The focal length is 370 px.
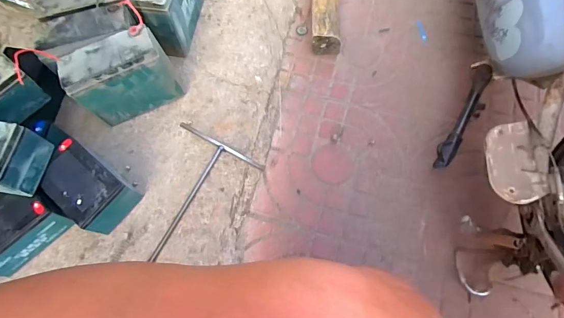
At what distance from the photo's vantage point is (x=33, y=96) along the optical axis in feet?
2.35

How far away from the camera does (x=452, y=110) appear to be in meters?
0.81

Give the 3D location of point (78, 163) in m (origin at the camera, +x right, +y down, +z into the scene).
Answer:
(-0.379, 0.007, 0.685)

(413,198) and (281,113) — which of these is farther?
(281,113)

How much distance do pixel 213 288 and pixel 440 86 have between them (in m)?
0.78

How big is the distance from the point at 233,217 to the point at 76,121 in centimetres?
41.1

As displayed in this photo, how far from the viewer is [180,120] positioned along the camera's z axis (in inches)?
31.37

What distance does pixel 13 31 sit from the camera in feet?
3.09

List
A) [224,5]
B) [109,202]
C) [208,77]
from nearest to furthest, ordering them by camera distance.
[109,202]
[208,77]
[224,5]

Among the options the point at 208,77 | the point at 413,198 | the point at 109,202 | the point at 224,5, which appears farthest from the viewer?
the point at 224,5

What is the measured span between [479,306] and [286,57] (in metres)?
0.65

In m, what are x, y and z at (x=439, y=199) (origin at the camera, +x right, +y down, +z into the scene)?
(0.314, 0.079, 0.749)

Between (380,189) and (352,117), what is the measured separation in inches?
6.79

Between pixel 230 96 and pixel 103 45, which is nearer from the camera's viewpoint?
pixel 103 45

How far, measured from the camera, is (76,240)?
2.325 ft

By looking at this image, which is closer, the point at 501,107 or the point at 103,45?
the point at 103,45

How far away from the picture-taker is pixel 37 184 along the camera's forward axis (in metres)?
0.65

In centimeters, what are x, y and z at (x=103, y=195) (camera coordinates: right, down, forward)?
(-31.1, 6.2, 64.4)

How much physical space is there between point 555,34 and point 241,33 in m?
0.62

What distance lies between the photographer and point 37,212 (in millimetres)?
631

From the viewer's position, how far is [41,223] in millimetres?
648

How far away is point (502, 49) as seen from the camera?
58.0 cm

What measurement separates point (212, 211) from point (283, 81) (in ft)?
1.14
